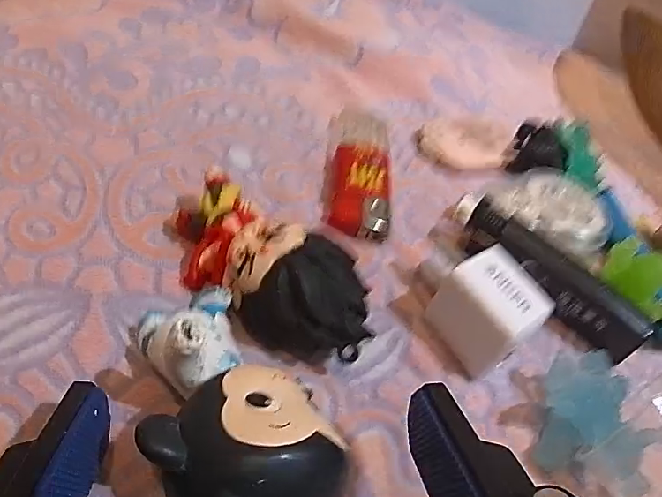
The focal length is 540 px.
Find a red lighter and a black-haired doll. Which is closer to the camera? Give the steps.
Red lighter: at (357, 183), depth ≈ 19.5 cm
Black-haired doll: at (287, 271), depth ≈ 13.9 cm
Compare the depths: 13.9 < 19.5
Answer: black-haired doll
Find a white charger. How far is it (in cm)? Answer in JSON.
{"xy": [490, 311], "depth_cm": 14.2}
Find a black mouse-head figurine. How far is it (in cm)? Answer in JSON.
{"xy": [256, 478], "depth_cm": 9.0}
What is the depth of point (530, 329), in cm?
14.2
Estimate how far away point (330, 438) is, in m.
0.100
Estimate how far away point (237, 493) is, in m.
0.089
